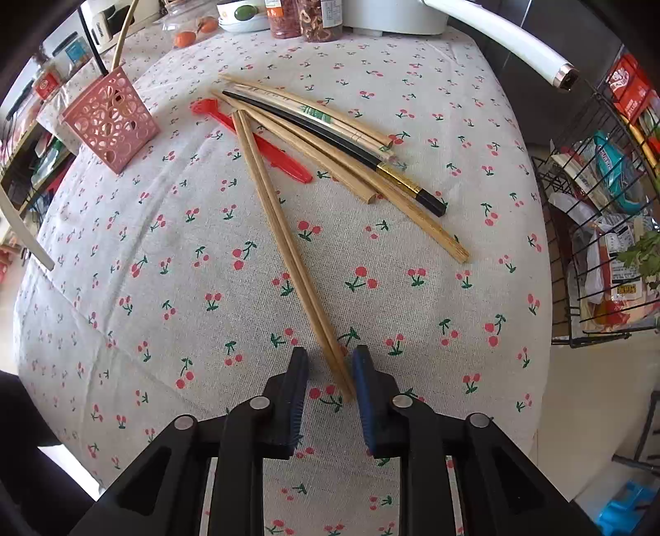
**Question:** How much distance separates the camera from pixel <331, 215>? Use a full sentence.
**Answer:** From where the picture was taken, pixel <331, 215> is about 14.6 cm away.

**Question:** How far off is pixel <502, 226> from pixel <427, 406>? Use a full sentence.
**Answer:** The segment joining pixel <427, 406> and pixel <502, 226> has a length of 13.1 cm.

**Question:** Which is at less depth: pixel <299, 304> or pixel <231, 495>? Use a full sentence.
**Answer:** Checking pixel <299, 304> against pixel <231, 495>, the one with less depth is pixel <231, 495>.

